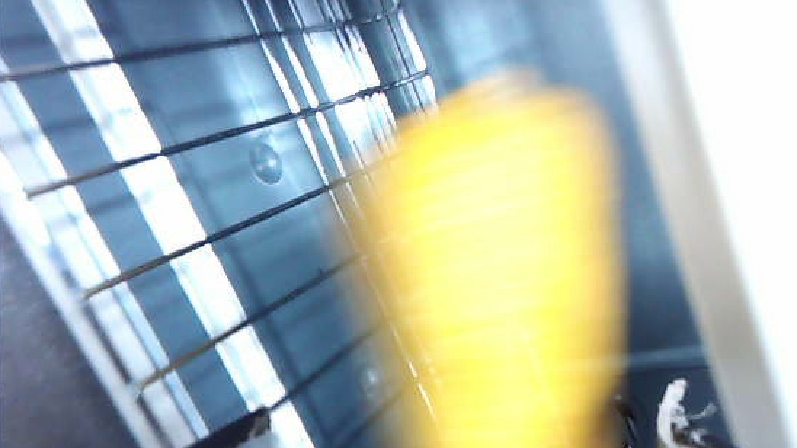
The smeared corn at (503, 374) lies roughly 11 centimetres from the fingertips.
